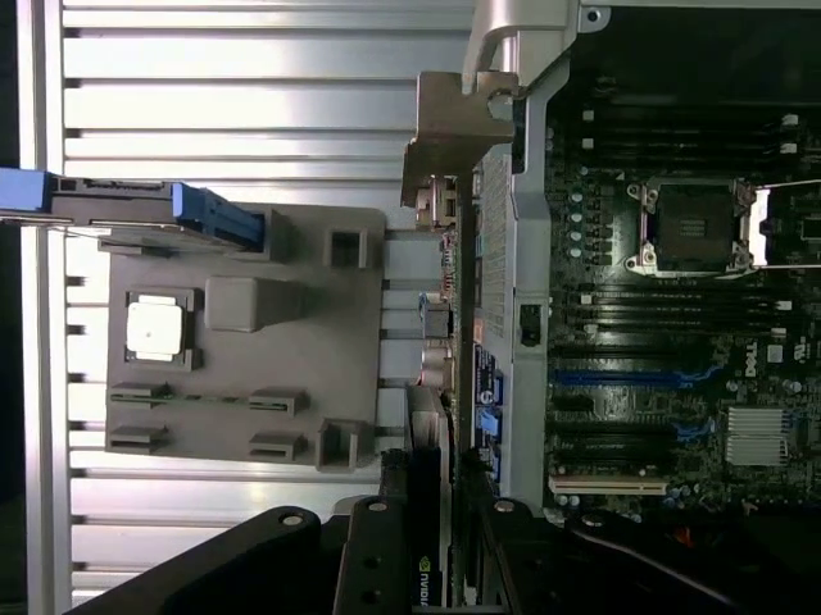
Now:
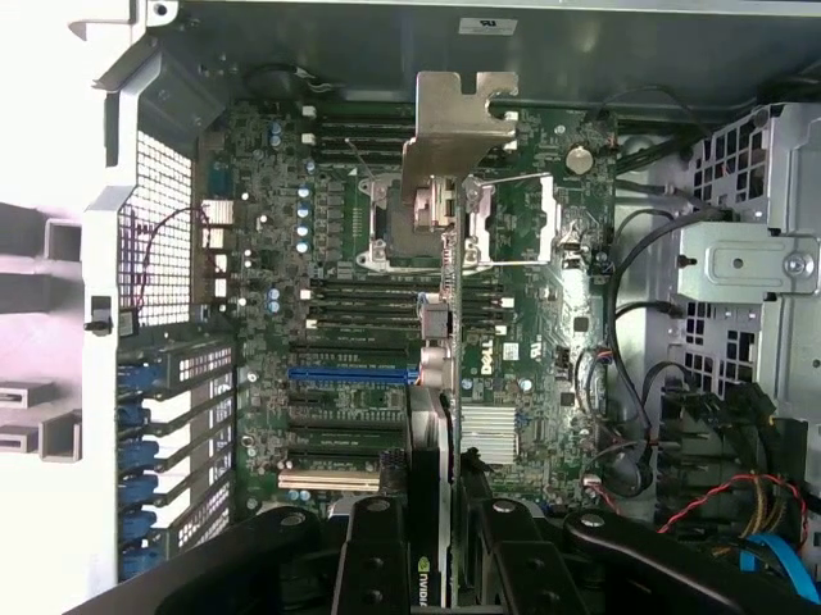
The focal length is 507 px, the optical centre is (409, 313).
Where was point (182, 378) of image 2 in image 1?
hidden
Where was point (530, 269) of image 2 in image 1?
[794, 272]
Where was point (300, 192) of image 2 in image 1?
[573, 197]
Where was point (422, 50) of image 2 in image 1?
[763, 55]
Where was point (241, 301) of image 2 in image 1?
hidden
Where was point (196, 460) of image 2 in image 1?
hidden
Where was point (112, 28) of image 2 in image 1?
[543, 35]
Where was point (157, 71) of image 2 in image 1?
[566, 77]
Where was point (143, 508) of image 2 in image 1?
hidden
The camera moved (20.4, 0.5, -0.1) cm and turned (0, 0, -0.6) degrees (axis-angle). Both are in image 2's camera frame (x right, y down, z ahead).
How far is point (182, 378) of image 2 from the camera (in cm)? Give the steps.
In image 1: hidden, so can't triangulate
Estimated depth ≈ 29.8 cm
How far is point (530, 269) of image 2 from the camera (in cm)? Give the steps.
In image 1: (794, 272)
Lens distortion: small
Without the rotation = (794, 272) rotated by (0, 0, 0.6) degrees = (794, 276)
Disparity in x = 794 - 530 = 264 px
Pixels from centre = 794 - 409 = 385 px
Depth = (focal length · move right - pixels from centre · move ahead) / disparity = (507 · 20.4 - 385 · (-0.1)) / 264 = (10342.8 - (-38.5)) / 264 = 10381.3 / 264 = 39.3 cm
